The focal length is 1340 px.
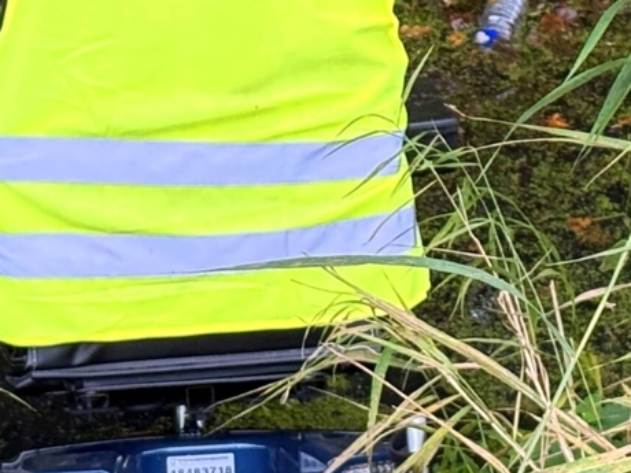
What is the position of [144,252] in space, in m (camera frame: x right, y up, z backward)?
(-0.26, -0.02, -2.03)

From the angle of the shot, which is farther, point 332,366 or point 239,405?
point 239,405

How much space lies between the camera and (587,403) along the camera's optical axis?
2084mm

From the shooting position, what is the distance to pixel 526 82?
3600 millimetres

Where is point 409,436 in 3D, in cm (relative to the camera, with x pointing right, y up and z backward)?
(15, -33, -224)

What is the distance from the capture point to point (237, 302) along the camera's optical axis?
203cm

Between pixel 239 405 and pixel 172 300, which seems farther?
pixel 239 405

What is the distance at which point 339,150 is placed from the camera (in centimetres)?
211

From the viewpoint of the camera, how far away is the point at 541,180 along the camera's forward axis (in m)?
3.39

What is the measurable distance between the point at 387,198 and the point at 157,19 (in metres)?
0.47

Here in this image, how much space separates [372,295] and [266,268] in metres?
0.21

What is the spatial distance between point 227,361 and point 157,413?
2.86ft

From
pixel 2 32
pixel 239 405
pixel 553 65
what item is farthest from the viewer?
pixel 553 65

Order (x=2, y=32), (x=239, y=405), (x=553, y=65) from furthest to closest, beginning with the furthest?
(x=553, y=65)
(x=239, y=405)
(x=2, y=32)

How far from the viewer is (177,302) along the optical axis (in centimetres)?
202

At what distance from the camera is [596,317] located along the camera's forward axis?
6.17 ft

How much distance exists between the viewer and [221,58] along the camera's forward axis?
203 centimetres

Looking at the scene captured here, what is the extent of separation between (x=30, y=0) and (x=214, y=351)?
0.60 meters

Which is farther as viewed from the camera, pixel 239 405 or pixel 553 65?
pixel 553 65

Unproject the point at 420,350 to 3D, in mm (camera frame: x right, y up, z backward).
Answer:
(163, -177, -2103)

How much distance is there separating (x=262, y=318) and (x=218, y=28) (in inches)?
17.6

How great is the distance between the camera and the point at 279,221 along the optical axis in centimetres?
207

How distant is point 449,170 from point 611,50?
0.74m
